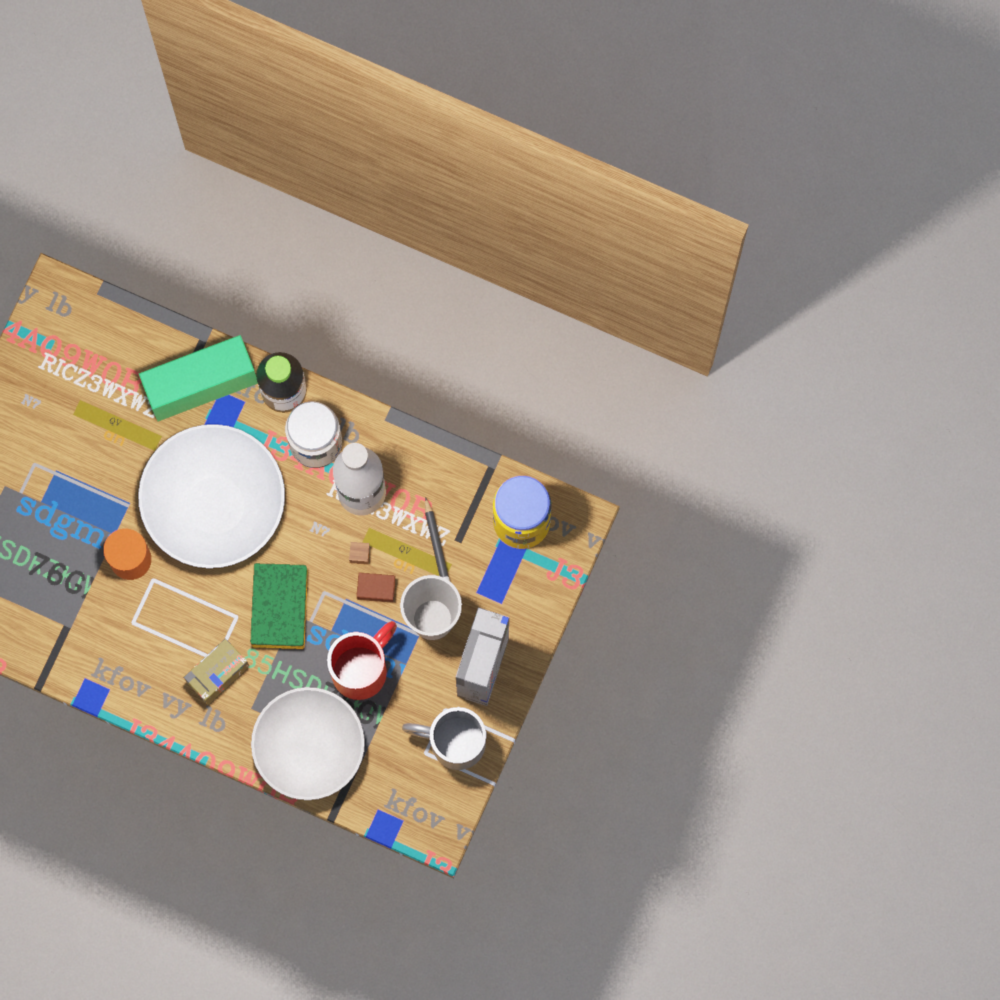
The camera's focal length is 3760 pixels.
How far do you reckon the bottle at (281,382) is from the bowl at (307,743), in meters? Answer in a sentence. The direct distance between the bottle at (281,382) and the bowl at (307,743) works out to 0.44 meters.
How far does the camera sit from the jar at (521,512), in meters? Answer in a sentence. The jar at (521,512) has a depth from the camera of 4.54 meters.
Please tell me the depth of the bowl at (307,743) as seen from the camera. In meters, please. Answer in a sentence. The image puts the bowl at (307,743) at a depth of 4.61 meters.
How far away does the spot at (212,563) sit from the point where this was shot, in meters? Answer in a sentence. Measured from the camera, the spot at (212,563) is 4.61 meters away.
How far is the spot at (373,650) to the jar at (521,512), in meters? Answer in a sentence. Between the spot at (373,650) and the jar at (521,512), the distance is 0.26 meters.
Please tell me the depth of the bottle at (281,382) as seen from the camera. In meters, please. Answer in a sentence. The bottle at (281,382) has a depth from the camera of 4.59 meters.
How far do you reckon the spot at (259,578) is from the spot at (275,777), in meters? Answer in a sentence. A string stretched from the spot at (259,578) to the spot at (275,777) would measure 0.25 meters.
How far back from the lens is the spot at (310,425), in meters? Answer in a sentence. Looking through the camera, the spot at (310,425) is about 4.58 meters away.
